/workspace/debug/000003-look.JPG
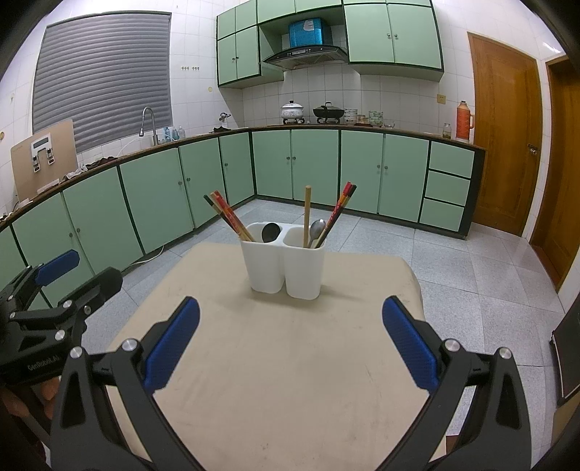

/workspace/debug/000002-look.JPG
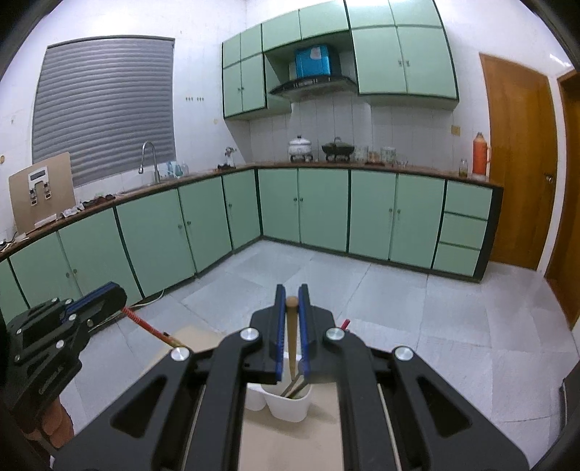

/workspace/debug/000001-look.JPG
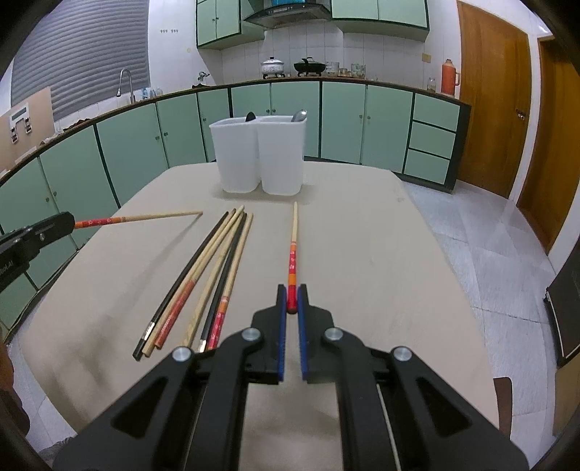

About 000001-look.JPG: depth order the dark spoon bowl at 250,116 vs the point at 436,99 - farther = point at 436,99
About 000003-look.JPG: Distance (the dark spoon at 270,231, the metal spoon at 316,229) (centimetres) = 8.8
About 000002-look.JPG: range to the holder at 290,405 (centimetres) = 25.4
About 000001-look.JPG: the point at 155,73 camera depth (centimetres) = 142.6
